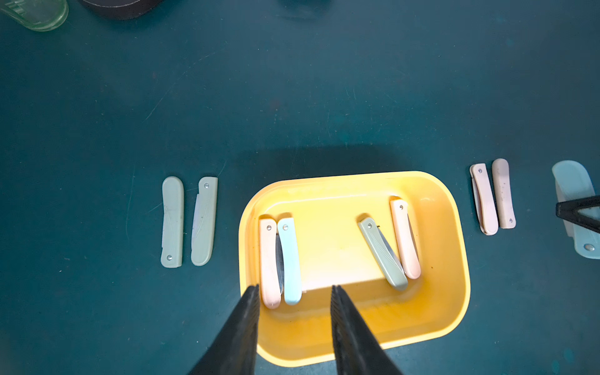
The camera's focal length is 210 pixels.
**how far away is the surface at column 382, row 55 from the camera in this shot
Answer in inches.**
about 12.7 inches

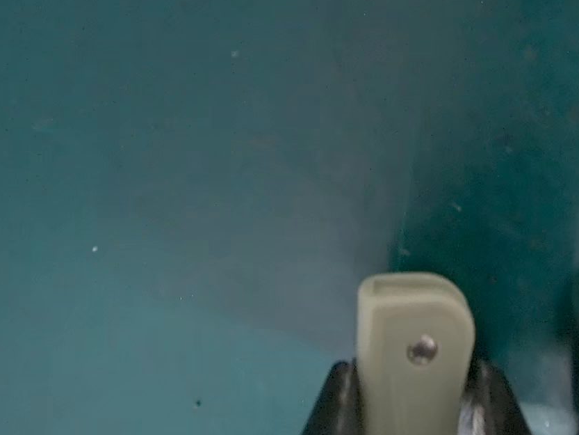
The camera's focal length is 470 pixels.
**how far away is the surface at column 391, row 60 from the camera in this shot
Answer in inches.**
about 3.1 inches

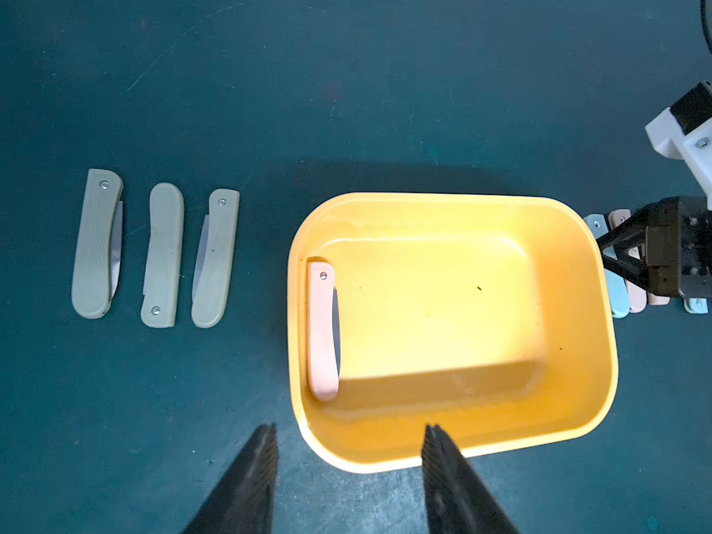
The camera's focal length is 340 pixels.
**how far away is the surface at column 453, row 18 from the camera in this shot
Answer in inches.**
about 13.5 inches

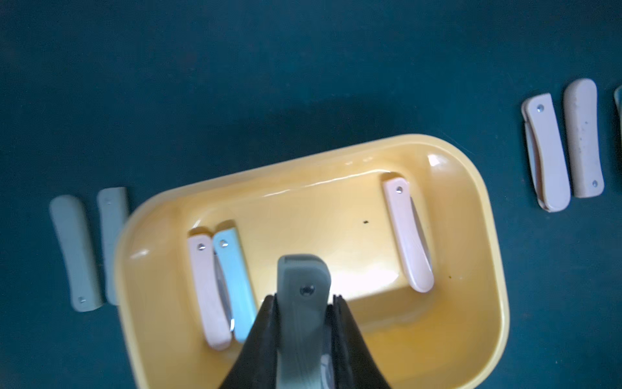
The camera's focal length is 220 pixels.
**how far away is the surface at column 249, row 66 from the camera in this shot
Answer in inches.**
about 7.7 inches

